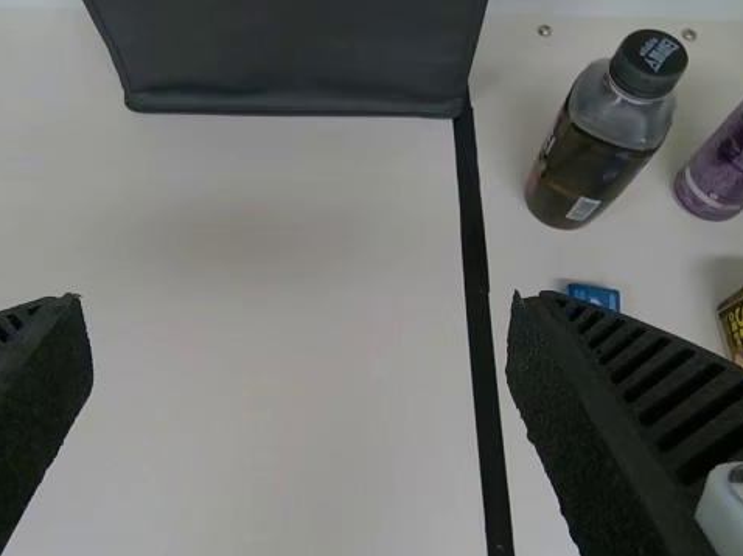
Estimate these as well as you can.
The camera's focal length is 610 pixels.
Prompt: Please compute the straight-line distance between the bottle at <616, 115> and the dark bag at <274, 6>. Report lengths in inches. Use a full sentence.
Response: Going straight from the bottle at <616, 115> to the dark bag at <274, 6> covers 9.8 in.

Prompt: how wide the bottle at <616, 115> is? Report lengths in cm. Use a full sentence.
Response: The bottle at <616, 115> measures 6.6 cm across.

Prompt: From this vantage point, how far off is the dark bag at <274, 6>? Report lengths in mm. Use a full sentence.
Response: Relative to the camera, the dark bag at <274, 6> sits at a depth of 441 mm.

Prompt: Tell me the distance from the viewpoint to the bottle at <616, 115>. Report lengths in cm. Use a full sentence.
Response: Looking through the camera, the bottle at <616, 115> is about 38.2 cm away.

